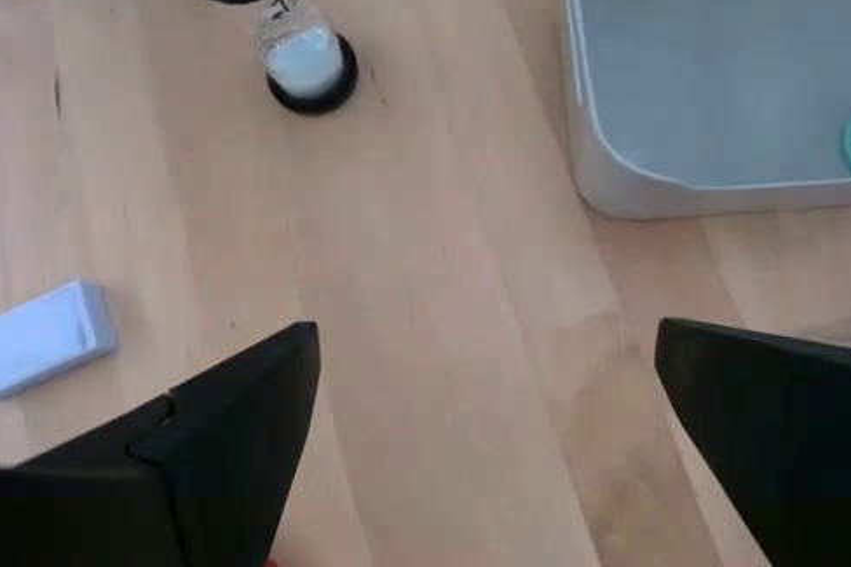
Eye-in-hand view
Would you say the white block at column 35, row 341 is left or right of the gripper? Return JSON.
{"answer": "left"}
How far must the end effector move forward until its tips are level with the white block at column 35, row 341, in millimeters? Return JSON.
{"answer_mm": 131}
